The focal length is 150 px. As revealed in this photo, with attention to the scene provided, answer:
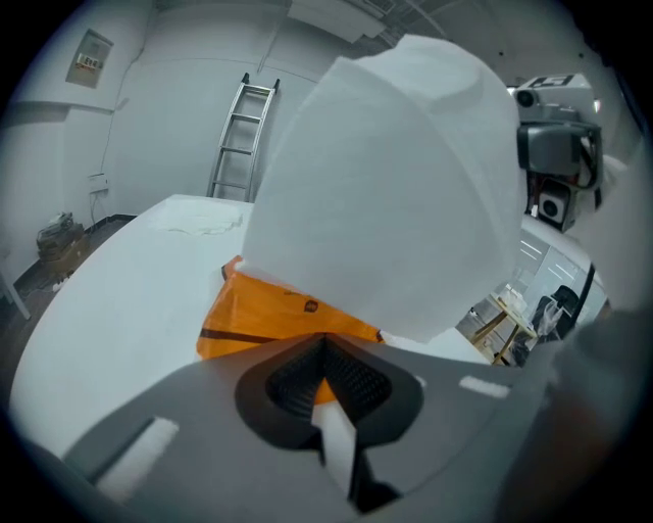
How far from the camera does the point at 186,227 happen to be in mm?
251

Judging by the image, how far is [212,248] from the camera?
0.228m

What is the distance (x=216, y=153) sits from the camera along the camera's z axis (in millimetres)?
1064

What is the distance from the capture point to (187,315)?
0.417ft

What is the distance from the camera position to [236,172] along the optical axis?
53.72 inches

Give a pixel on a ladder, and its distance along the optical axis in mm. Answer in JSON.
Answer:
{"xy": [236, 134], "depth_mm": 1165}

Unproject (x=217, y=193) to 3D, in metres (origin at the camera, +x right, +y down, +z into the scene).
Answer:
(-1.122, -0.768, 1.417)

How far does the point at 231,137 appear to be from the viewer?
45.91 inches

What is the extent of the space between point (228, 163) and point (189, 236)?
63.95 inches

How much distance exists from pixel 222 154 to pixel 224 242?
1.573 meters

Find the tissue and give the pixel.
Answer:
(388, 194)

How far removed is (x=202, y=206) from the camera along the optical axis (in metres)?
0.355

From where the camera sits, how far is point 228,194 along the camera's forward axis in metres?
1.460

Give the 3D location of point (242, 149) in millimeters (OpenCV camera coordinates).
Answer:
(-729, -1069, 1153)
